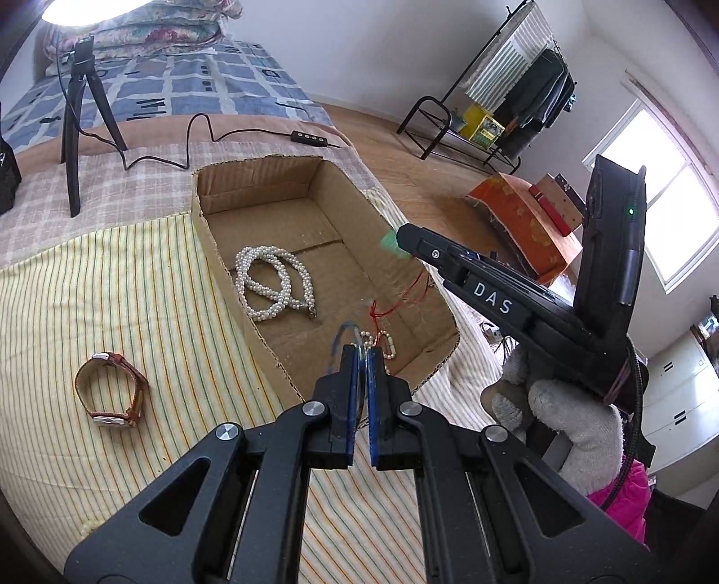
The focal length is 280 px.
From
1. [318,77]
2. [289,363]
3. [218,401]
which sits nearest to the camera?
[218,401]

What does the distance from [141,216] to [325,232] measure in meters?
0.215

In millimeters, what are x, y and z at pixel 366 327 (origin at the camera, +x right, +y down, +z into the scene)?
(5, 43, 272)

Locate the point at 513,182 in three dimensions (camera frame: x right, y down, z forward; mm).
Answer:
(935, -621, 1426)

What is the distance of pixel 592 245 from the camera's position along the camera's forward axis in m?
0.090

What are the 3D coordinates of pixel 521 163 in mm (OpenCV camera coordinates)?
(1741, -1306, 2430)

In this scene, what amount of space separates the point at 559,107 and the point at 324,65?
72.55 inches

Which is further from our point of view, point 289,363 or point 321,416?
point 289,363

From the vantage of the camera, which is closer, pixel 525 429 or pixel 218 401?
pixel 525 429

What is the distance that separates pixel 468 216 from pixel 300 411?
5.119 ft

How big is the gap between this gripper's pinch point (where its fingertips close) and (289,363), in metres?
0.108

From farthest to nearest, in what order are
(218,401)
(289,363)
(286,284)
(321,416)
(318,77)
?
(318,77)
(286,284)
(289,363)
(218,401)
(321,416)

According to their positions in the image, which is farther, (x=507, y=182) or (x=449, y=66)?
(x=449, y=66)

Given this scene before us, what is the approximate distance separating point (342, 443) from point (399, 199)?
118.6 cm

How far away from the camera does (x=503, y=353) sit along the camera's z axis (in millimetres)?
871

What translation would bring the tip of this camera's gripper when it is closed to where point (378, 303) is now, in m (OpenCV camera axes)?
(0.019, -0.014, 0.167)

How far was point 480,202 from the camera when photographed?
1.487 metres

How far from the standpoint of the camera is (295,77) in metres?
1.248

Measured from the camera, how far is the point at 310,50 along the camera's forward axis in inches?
44.15

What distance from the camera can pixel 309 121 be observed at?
1.701ft

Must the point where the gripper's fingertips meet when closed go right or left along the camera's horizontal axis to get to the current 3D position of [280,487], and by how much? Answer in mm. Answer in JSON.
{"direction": "left", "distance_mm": 17}

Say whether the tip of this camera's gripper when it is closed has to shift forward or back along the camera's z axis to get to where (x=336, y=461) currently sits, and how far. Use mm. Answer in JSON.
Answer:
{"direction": "back", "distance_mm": 66}

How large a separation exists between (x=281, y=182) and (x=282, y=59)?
1422 millimetres

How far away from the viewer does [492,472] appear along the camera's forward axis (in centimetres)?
5.1

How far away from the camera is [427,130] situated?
2.010 metres

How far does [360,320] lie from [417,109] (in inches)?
72.16

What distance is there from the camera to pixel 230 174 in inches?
9.55
